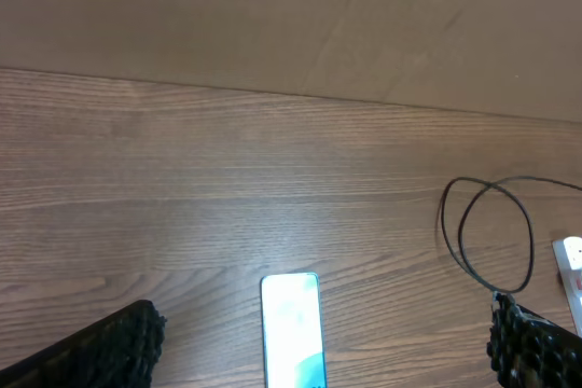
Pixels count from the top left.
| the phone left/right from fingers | 49 mm left |
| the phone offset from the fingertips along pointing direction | 272 mm |
